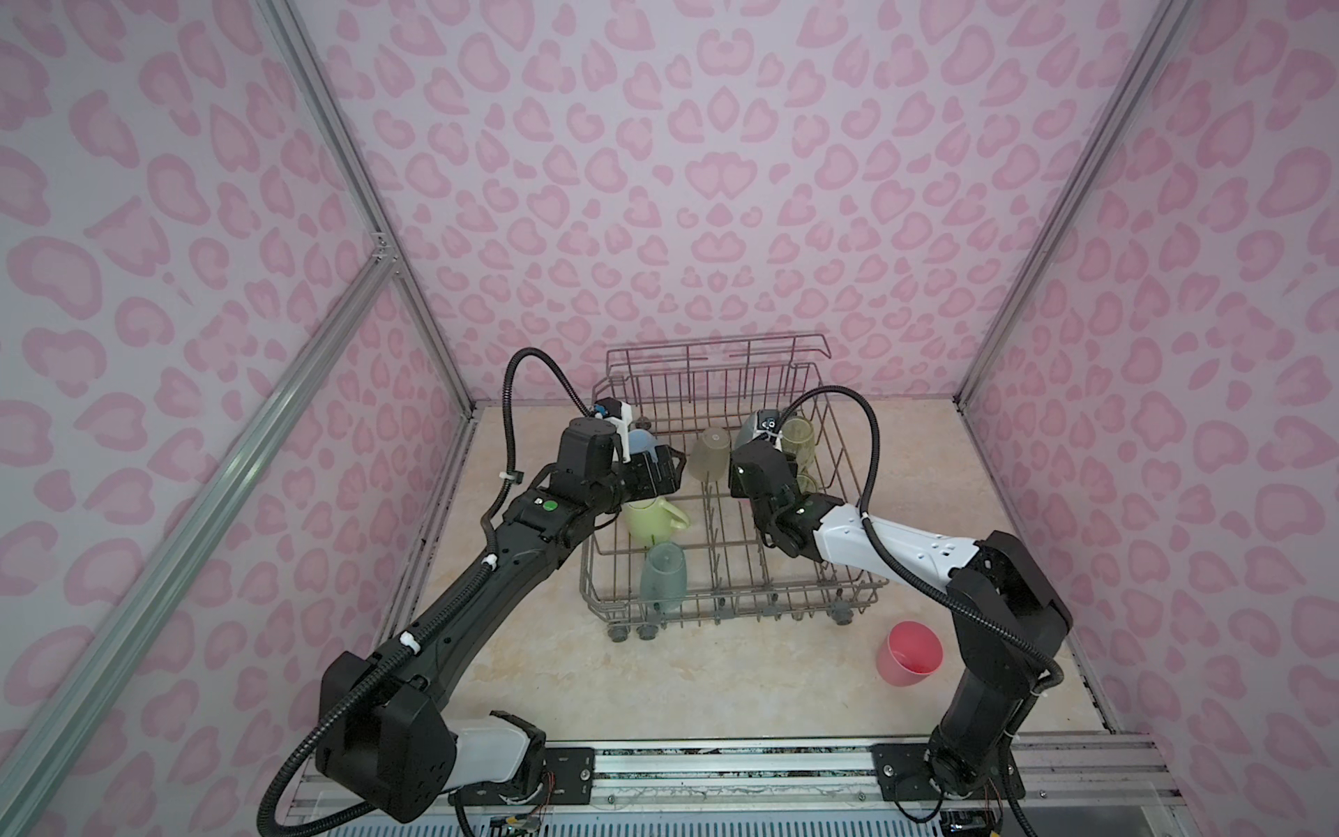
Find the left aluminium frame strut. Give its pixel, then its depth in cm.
(183, 556), 54.2 cm
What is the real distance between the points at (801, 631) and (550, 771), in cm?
44.0
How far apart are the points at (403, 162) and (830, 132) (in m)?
0.698
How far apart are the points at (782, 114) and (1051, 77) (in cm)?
39.5
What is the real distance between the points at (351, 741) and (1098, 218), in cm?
121.6
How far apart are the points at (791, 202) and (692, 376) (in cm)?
36.5
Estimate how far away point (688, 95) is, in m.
0.797
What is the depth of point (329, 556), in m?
0.822
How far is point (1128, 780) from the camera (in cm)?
74.4
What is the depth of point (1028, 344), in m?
1.050
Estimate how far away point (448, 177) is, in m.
0.877
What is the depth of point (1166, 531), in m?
0.761
